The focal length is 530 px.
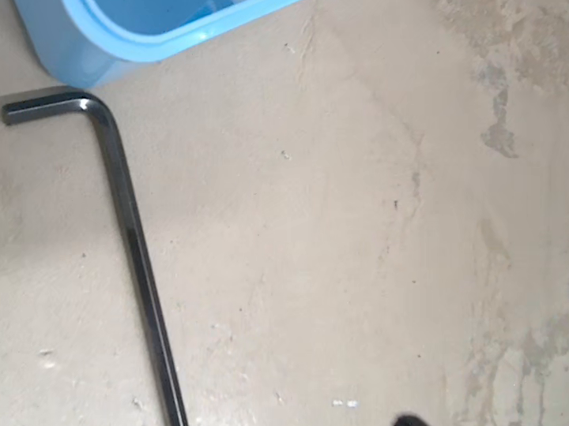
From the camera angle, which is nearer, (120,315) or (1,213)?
(1,213)

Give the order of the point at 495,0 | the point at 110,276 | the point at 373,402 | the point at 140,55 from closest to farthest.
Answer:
the point at 140,55 → the point at 110,276 → the point at 373,402 → the point at 495,0

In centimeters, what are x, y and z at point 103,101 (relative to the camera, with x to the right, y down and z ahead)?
(-7.6, -4.4, 21.0)

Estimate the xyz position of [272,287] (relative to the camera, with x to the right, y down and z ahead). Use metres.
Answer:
(-0.009, 0.032, 0.265)

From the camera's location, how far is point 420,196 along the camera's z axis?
33.0 cm

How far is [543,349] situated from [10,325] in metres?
0.320

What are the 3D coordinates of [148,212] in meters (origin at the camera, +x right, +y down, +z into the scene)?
(-0.061, 0.000, 0.227)

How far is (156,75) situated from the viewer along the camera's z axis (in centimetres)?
23.2

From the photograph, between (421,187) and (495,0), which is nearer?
(421,187)

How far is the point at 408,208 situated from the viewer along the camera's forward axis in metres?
0.323

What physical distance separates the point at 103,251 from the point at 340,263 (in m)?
0.126

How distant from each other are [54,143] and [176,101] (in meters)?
0.060

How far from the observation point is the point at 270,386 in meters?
0.261

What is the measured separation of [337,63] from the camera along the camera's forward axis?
0.299 meters

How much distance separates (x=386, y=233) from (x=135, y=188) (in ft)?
0.480

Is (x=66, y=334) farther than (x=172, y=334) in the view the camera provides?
No

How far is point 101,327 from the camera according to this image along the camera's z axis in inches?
8.37

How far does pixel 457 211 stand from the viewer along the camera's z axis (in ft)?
1.139

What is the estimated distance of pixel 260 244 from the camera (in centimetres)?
26.2

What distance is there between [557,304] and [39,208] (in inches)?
13.09

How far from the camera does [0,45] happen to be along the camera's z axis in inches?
7.47

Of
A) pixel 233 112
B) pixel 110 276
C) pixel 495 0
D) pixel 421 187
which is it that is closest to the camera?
pixel 110 276

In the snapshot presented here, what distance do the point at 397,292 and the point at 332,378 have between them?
0.197 ft
